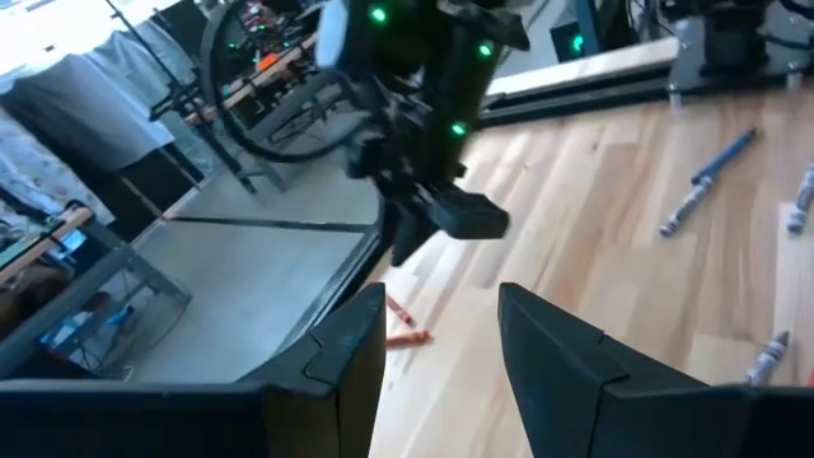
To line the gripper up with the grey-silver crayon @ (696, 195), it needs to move 26.1 cm to the right.
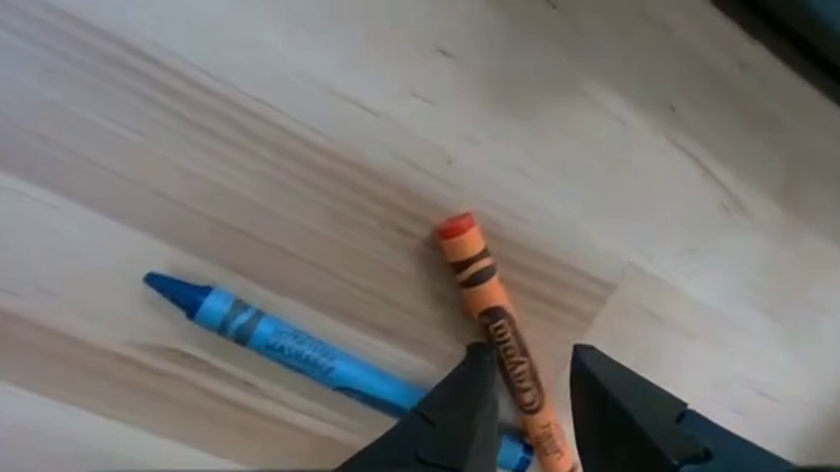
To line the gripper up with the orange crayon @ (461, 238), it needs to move 1.7 cm to the left.
